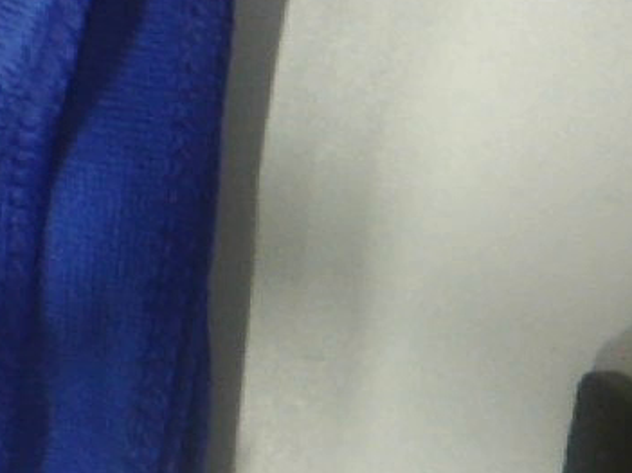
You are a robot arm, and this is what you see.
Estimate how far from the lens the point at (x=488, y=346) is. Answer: 13.4 cm
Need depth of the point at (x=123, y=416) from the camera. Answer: 13.4 cm
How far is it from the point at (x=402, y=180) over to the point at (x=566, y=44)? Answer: 2.8 cm
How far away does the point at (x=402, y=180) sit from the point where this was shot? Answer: 13.3 cm
